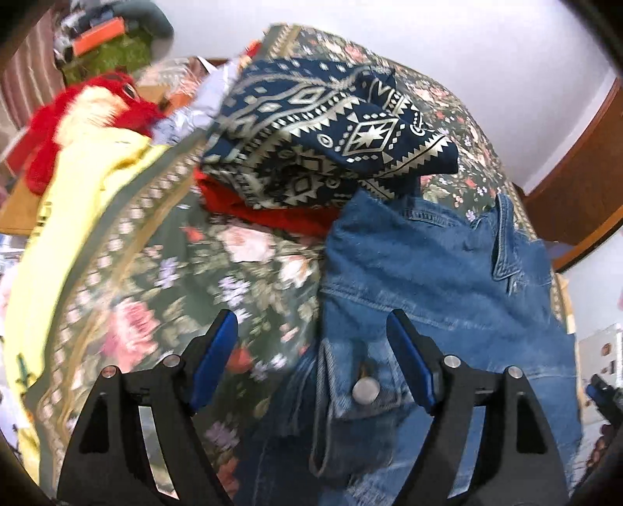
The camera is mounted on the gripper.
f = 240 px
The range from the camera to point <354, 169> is 0.16 m.
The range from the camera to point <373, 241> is 0.20 m.
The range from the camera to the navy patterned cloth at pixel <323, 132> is 0.16 m.
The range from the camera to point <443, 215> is 0.24 m.
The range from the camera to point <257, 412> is 0.15 m.
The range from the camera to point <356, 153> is 0.16 m.
